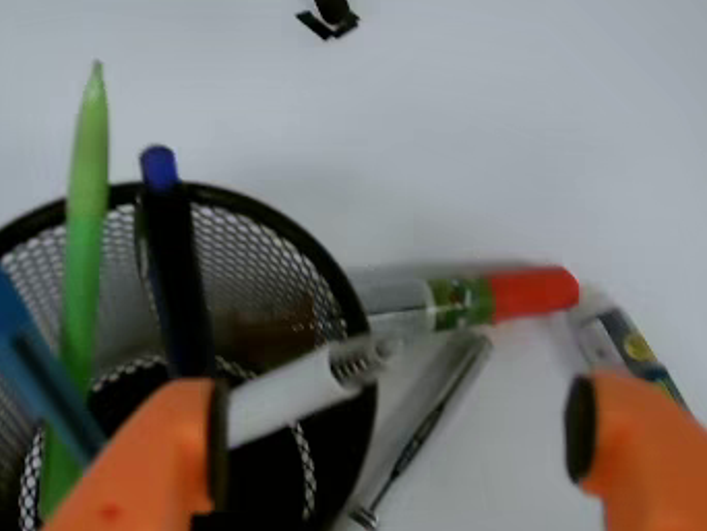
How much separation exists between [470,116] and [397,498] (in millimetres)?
171

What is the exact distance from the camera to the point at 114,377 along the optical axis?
216 millimetres

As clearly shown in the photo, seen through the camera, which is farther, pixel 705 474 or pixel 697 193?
pixel 697 193

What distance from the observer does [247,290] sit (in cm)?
17.7

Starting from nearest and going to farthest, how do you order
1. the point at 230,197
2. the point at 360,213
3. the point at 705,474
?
the point at 705,474
the point at 230,197
the point at 360,213

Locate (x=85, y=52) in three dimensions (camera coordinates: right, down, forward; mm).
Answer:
(-120, -96, 304)

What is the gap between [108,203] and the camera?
0.15 m

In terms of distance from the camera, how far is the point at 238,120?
29.9cm

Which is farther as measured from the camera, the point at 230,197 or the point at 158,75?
the point at 158,75

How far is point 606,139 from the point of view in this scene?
32.1 cm

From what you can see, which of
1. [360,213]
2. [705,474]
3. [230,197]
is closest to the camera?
[705,474]

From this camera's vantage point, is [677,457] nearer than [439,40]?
Yes

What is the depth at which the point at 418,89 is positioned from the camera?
0.32 metres

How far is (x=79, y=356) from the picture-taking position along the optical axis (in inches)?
5.95

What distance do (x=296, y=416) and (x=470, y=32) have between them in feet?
0.86

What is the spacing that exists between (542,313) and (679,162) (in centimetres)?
11.1

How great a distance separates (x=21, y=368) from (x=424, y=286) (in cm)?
14.5

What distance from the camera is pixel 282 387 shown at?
13.3 cm

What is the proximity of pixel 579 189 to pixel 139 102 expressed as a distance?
7.56 inches

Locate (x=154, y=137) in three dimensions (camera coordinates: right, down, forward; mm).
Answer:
(-83, -54, 287)

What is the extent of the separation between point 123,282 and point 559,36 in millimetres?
265

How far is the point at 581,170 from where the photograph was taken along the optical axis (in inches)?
12.21

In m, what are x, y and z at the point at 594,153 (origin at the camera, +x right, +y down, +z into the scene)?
(0.105, -0.049, 0.316)
